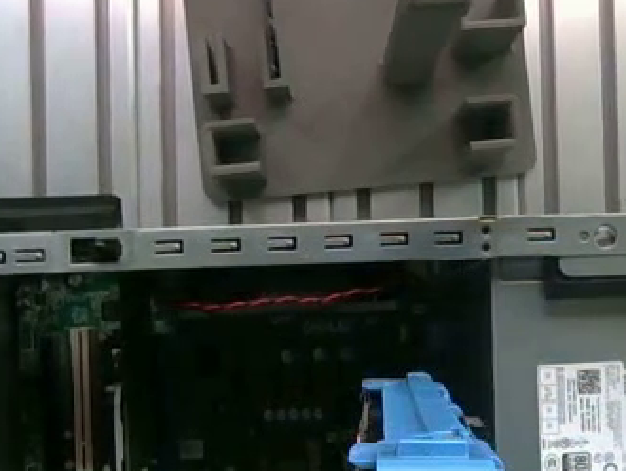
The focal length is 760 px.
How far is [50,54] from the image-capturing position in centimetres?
48.9

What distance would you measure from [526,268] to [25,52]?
345mm

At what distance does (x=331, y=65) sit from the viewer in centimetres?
47.7

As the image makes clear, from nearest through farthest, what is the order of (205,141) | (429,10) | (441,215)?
(429,10), (205,141), (441,215)

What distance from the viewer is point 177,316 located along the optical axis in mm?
453

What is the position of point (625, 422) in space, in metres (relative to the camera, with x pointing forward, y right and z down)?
(0.304, 0.132, 0.079)

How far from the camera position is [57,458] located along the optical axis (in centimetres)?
44.3

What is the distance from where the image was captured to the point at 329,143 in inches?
18.67

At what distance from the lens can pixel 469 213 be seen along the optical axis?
0.47m

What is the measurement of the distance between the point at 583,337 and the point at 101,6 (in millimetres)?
357

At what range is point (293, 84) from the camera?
1.566 ft

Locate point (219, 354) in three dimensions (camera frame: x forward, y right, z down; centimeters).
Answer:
(45.0, -5.5, 7.1)

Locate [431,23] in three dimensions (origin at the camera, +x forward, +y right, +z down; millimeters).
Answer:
(364, 57, -100)

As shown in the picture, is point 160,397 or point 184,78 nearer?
point 160,397

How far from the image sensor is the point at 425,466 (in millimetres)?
117

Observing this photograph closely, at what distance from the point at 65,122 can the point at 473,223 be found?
0.959 ft

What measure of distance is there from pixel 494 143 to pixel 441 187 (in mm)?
53

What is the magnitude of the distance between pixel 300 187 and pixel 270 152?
28 mm

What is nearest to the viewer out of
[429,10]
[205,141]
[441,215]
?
[429,10]

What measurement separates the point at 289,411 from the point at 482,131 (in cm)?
20.3

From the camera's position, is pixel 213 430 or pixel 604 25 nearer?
pixel 213 430

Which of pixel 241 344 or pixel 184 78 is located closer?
pixel 241 344

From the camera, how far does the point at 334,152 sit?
474mm
